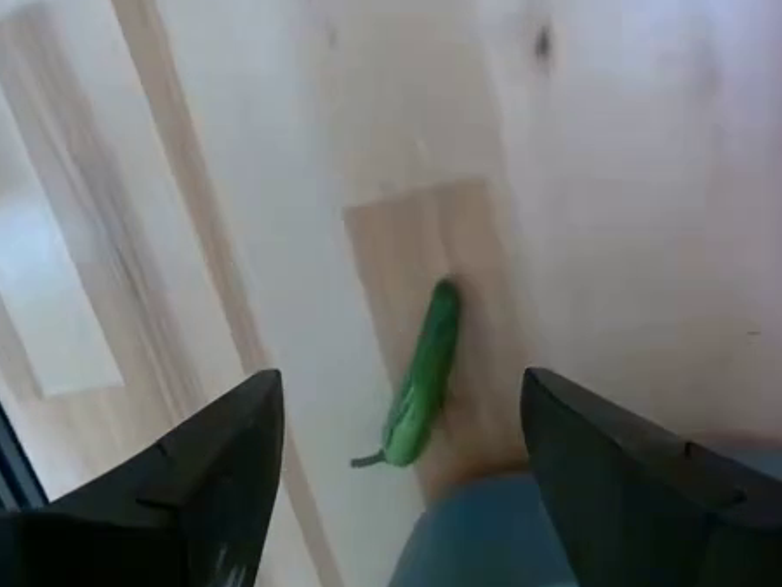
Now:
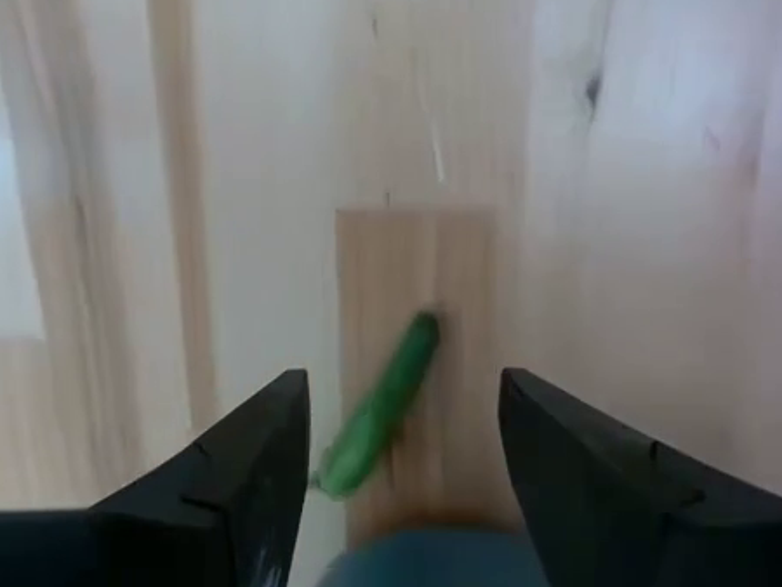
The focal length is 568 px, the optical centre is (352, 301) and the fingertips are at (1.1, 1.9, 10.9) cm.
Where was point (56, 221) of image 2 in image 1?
[109, 282]
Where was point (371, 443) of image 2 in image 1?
[423, 410]
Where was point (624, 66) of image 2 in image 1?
[568, 11]
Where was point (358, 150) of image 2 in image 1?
[348, 152]
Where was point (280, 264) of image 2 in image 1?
[307, 271]
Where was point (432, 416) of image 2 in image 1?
[473, 375]
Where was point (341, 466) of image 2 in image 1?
[399, 435]
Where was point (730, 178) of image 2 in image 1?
[692, 95]
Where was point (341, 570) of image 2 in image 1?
[422, 525]
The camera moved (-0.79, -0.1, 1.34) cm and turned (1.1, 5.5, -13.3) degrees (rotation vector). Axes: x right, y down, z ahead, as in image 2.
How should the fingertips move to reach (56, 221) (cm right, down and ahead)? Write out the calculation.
In image 1: (109, 282)
Lens distortion: small
Without the rotation = (109, 282) rotated by (-1.1, -5.5, 13.3) degrees = (53, 228)
Shift in y = 228 - 221 = 7 px, too small to triangulate
Depth by eye ~ 15.1 cm
Right of the camera = (x - centre x) * depth / focal length = (56 - 352) * 15.1 / 568 = -7.9 cm
Down from the camera = (y - centre y) * depth / focal length = (221 - 301) * 15.1 / 568 = -2.1 cm
From the fingertips = (right, down, depth) - fingertips = (-7.9, -2.1, 15.1) - (1.1, 1.9, 10.9) = (-9.0, -4.0, 4.2) cm
Between the fingers? no
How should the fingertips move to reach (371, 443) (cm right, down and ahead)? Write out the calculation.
In image 1: (423, 410)
Lens distortion: small
Without the rotation = (423, 410) rotated by (-1.1, -5.5, 13.3) degrees = (341, 428)
Shift in x = 341 - 371 = -30 px
Pixels from centre = 341 - 352 = -11 px
Depth = (focal length * move right - pixels from centre * move ahead) / shift = (568 * (-0.79) - (-11) * 1.34) / (-30) = (-448.72 - (-14.74)) / (-30) = -433.98 / (-30) = 14.5 cm
Right of the camera = (x - centre x) * depth / focal length = (371 - 352) * 14.5 / 568 = 0.5 cm
Down from the camera = (y - centre y) * depth / focal length = (443 - 301) * 14.5 / 568 = 3.6 cm
From the fingertips = (right, down, depth) - fingertips = (0.5, 3.6, 14.5) - (1.1, 1.9, 10.9) = (-0.6, 1.7, 3.6) cm
Between the fingers? no
